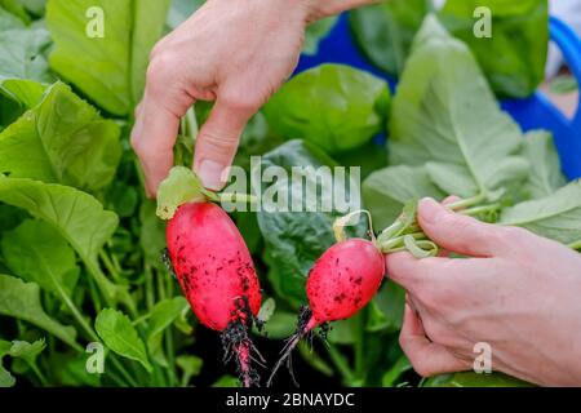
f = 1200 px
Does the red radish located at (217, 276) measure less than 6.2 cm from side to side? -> Yes
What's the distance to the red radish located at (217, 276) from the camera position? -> It's 27.0 in away.
